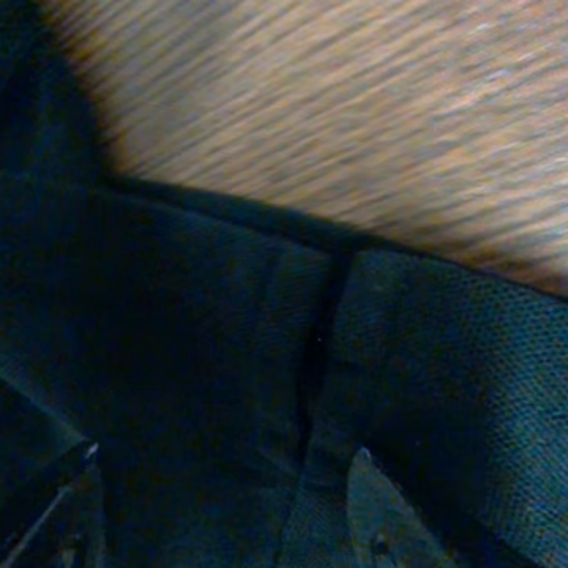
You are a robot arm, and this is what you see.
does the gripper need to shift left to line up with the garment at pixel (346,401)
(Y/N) N
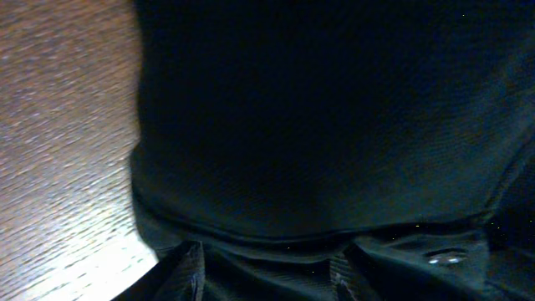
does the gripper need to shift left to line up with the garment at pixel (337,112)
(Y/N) N
